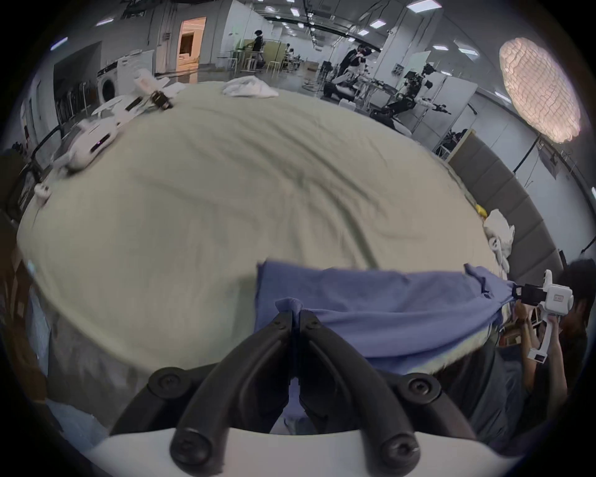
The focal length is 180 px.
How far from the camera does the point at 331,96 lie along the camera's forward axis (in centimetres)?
287.9

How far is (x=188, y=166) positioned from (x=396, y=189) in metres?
0.444

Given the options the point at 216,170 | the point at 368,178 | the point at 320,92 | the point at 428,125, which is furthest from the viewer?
the point at 320,92

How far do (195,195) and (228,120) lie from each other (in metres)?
0.288

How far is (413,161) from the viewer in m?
0.572

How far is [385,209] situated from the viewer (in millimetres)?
314

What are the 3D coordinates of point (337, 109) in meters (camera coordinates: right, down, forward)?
(0.190, -0.635, 0.695)

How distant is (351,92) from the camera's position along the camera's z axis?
2785 millimetres

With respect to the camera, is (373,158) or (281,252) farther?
(373,158)

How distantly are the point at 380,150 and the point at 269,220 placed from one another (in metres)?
0.492

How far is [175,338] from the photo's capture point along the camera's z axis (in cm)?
12.6

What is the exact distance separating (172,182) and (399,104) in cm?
298.2

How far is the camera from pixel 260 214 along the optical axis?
0.229 metres

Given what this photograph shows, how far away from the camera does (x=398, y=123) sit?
1969 millimetres

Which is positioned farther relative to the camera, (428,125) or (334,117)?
(428,125)

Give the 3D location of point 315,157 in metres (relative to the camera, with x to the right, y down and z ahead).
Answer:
(0.037, -0.172, 0.344)

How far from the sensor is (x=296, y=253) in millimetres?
212

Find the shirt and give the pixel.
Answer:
(386, 309)
